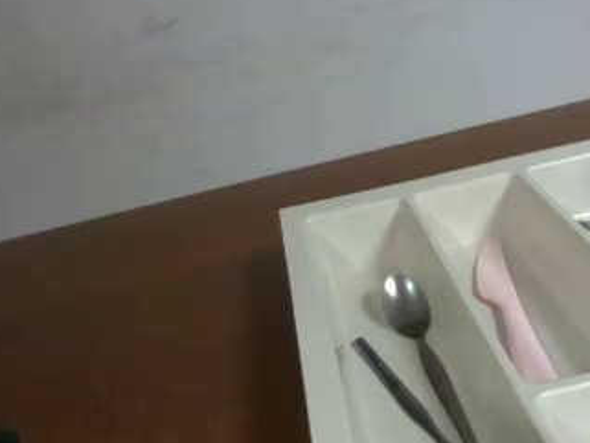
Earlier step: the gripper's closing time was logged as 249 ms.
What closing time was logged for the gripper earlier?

The gripper's closing time was logged as 249 ms.

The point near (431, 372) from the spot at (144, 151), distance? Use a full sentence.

A string stretched from the point near (431, 372) to the spot at (144, 151) would measure 39.3 cm.

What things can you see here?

I can see a white divided tray, a metal spoon, another dark metal utensil handle and a pink knife on a brown surface.

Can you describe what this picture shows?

A white cutlery tray holding a few utensils sits on a dark brown surface beside a pale grey wall.

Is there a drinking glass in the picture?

No, there isn't one.

